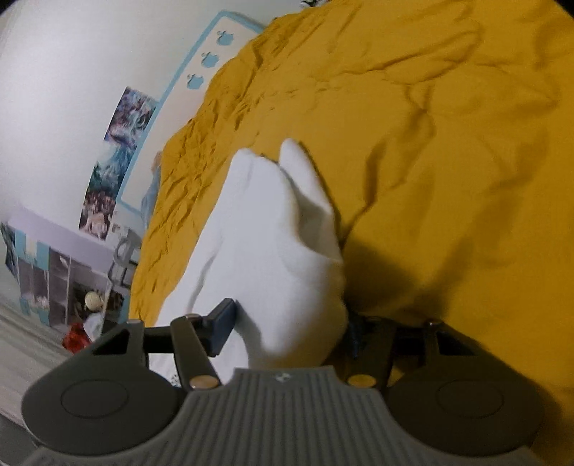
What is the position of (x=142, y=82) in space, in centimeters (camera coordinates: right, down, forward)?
(-87.7, -95.7, 121.0)

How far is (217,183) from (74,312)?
2780 millimetres

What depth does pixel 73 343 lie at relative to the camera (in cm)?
195.2

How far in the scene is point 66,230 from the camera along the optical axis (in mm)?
1711

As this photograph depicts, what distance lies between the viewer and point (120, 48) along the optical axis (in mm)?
1030

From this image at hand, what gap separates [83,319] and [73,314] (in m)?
0.158

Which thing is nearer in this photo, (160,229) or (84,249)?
(160,229)

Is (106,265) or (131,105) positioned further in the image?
(106,265)

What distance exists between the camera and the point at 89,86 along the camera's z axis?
1.124 meters

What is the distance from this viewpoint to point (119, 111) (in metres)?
1.289

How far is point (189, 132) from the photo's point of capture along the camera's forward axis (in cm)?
107.5

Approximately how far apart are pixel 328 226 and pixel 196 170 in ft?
3.422

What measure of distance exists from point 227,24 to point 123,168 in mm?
1154

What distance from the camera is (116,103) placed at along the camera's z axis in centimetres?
124.9

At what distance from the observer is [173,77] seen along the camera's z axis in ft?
3.976

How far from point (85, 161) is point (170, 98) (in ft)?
2.705

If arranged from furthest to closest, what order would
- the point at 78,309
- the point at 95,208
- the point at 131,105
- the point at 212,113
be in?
the point at 78,309 > the point at 95,208 > the point at 131,105 > the point at 212,113

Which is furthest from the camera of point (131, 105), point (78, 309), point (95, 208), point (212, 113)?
point (78, 309)

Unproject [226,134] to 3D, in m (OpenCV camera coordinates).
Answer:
(-0.175, -0.301, 0.690)

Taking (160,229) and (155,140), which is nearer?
(160,229)

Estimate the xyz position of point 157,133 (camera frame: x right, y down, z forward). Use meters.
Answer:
(-0.809, -0.668, 1.399)

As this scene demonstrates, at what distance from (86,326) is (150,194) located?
165.1 centimetres

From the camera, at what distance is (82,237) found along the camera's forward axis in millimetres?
1802
